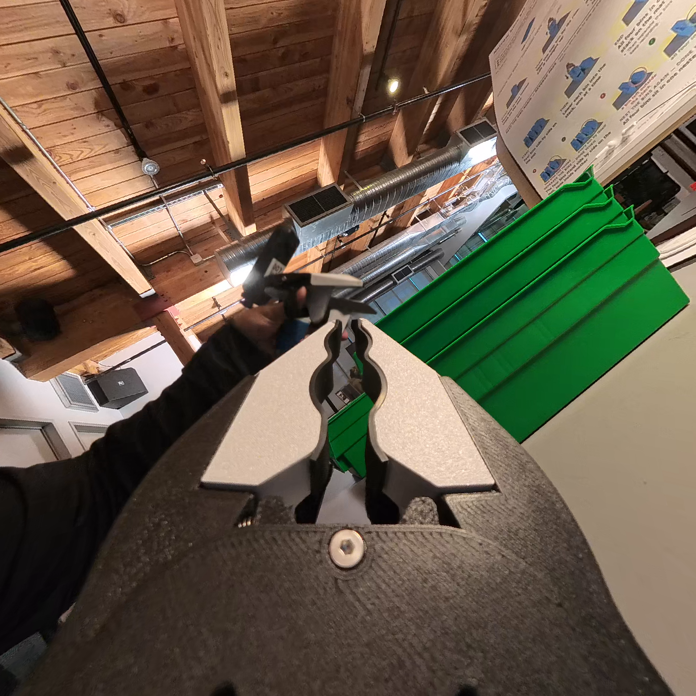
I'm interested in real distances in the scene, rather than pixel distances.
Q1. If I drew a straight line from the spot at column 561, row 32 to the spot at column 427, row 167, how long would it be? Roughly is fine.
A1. 375 cm.

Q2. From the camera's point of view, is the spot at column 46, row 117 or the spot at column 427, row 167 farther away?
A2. The spot at column 427, row 167.

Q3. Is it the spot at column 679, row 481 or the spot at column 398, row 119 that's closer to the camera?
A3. The spot at column 679, row 481.

